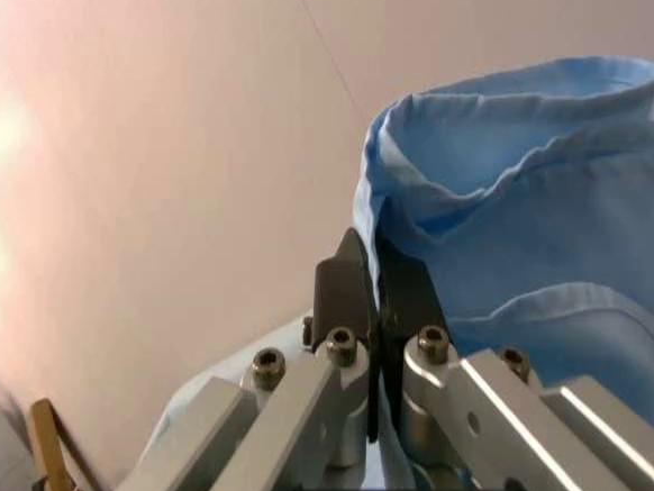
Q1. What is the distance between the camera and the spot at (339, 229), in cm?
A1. around 77.8 cm

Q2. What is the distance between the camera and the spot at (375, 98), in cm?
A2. around 65.1 cm

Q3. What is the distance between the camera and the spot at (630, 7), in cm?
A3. around 44.1 cm

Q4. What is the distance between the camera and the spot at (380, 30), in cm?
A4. around 60.6 cm

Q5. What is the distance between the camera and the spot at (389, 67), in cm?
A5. around 62.0 cm

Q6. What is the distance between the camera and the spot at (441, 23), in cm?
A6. around 55.6 cm

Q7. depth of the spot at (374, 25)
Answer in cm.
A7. around 60.9 cm

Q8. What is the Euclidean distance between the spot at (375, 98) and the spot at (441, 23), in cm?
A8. around 14.1 cm

